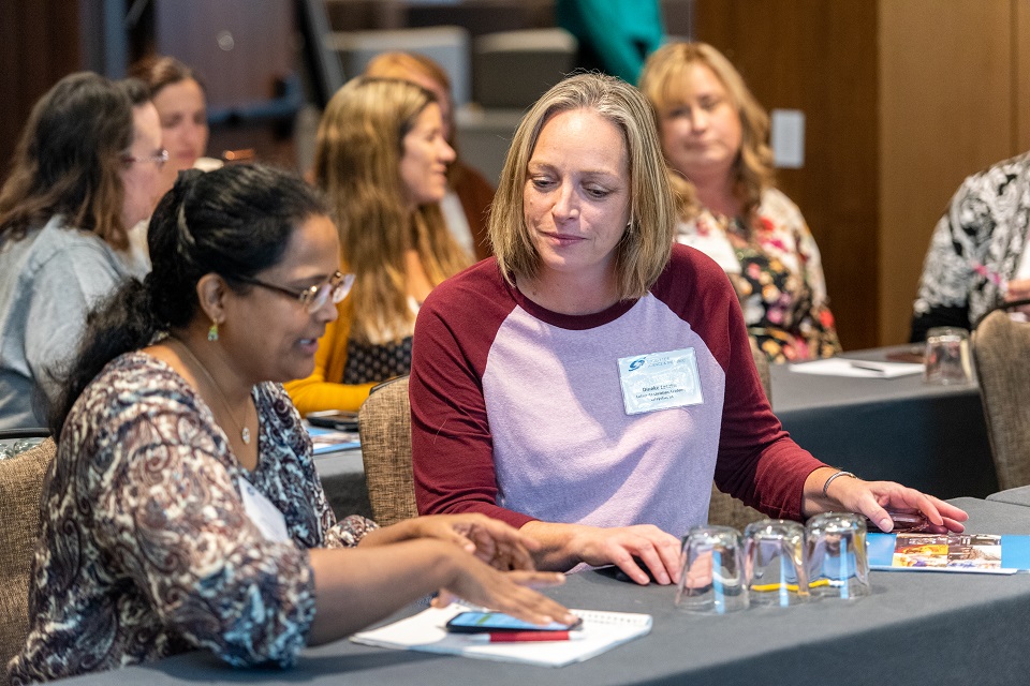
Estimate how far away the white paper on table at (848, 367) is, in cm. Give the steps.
Edges: (789, 364), (920, 372)
Real size across the view ≈ 35.8 cm
Size in pixels = √((920 − 789)² + (372 − 364)²) = 131 px
Focal length ≈ 2580 px
Distance from the camera = focal length × real size ÷ size in pixels = 2580 × 35.8 ÷ 131 = 705.1 cm
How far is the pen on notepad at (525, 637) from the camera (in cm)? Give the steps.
Edges: (481, 636), (581, 633)
Real size across the view ≈ 11.4 cm
Size in pixels = √((581 − 481)² + (636 − 633)²) = 100 px
Distance from the camera = focal length × real size ÷ size in pixels = 2580 × 11.4 ÷ 100 = 294.1 cm
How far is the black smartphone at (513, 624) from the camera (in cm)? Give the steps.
Edges: (446, 622), (581, 621)
Real size across the view ≈ 15.8 cm
Size in pixels = √((581 − 446)² + (622 − 621)²) = 135 px
Distance from the camera = focal length × real size ÷ size in pixels = 2580 × 15.8 ÷ 135 = 302.0 cm
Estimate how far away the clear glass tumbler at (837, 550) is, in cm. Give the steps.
Edges: (837, 512), (837, 597)
Real size across the view ≈ 10.6 cm
Size in pixels = 597 − 512 = 85 px
Distance from the camera = focal length × real size ÷ size in pixels = 2580 × 10.6 ÷ 85 = 321.7 cm
